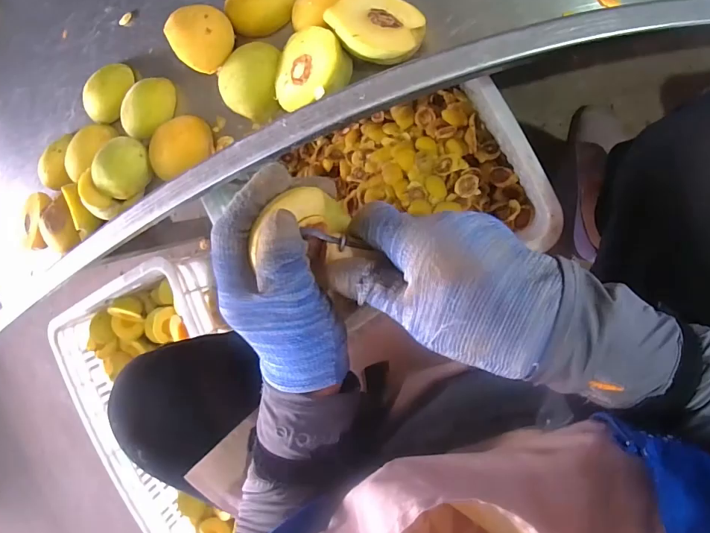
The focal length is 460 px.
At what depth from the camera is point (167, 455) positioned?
361mm

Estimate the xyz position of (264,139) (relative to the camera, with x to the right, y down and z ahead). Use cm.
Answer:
(-6.5, -9.3, 32.0)

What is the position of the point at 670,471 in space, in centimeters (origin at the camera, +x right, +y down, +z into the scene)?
(14.4, 8.8, 15.5)

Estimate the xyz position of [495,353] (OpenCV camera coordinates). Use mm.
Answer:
(70, 42, 217)

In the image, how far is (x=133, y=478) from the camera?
2.362ft

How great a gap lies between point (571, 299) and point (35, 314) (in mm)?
1408

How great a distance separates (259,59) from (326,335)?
23.0cm

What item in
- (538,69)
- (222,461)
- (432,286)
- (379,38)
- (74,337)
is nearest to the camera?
(432,286)

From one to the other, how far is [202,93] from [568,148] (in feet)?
1.75

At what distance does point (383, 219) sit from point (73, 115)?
431mm

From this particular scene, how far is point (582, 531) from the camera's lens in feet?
0.52

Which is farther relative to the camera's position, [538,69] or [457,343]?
[538,69]

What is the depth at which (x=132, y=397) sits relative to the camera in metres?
0.38

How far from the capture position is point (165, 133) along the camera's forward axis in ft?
1.22

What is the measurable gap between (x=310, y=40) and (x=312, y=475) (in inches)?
12.58

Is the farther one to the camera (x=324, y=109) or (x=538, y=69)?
(x=538, y=69)

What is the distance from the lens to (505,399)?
333 mm

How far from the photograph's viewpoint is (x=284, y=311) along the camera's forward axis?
24.6 cm

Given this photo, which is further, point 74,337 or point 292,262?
point 74,337

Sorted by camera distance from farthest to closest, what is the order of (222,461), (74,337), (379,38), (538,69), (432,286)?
(74,337)
(538,69)
(222,461)
(379,38)
(432,286)

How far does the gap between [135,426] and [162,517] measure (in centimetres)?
53.9

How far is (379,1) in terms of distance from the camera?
30.1 cm

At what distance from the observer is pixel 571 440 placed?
0.693 ft
